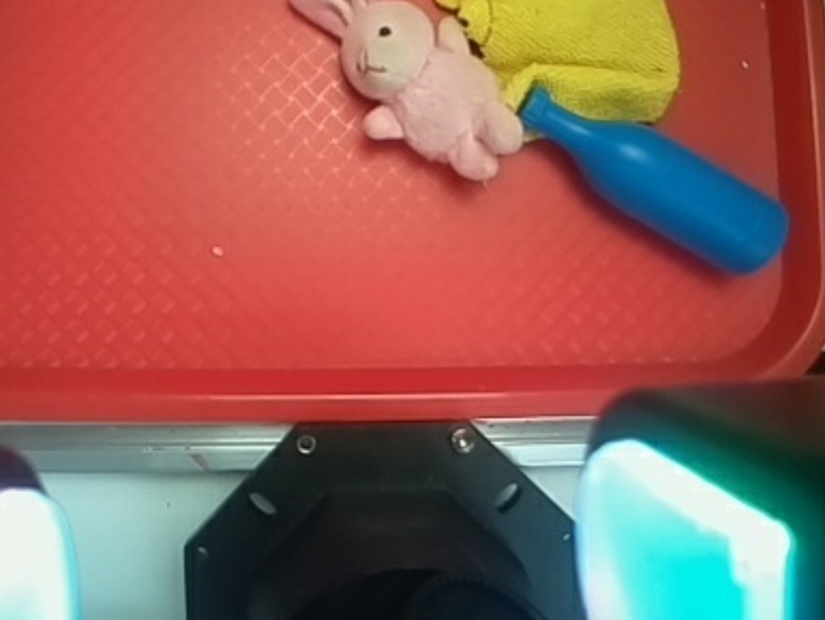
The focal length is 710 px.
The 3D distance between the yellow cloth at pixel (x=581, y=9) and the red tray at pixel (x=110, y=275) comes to 21.3 cm.
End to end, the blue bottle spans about 11.5 cm.
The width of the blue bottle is 3.3 cm.
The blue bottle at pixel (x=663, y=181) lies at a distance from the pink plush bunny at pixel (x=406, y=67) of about 10.6 cm.
